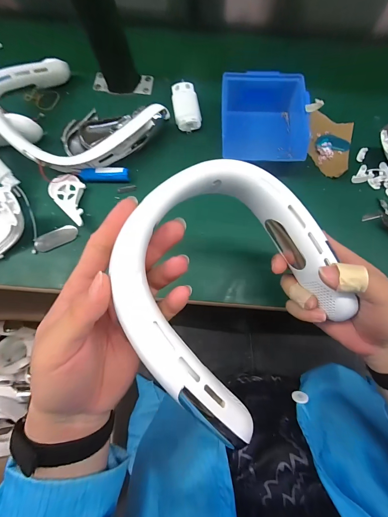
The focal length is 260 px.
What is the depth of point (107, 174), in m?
0.37
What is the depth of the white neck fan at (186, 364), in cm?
21.9
